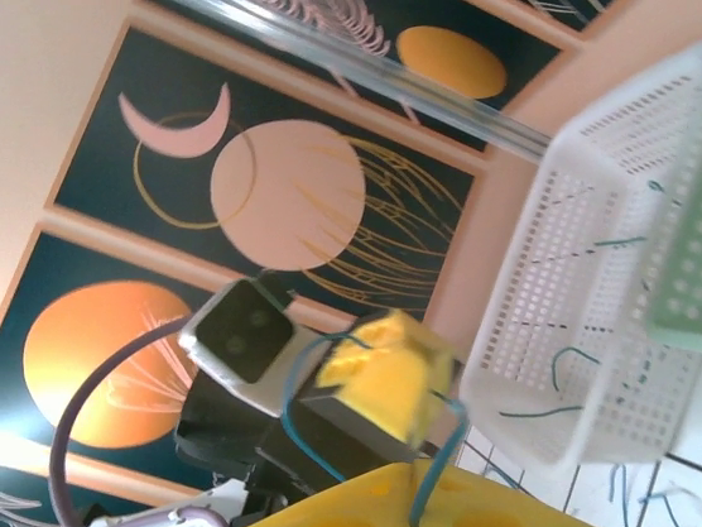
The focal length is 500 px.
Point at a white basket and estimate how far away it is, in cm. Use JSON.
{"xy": [568, 291], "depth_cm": 60.5}
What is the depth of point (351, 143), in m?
0.85
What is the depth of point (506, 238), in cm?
89.7
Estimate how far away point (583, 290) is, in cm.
59.5
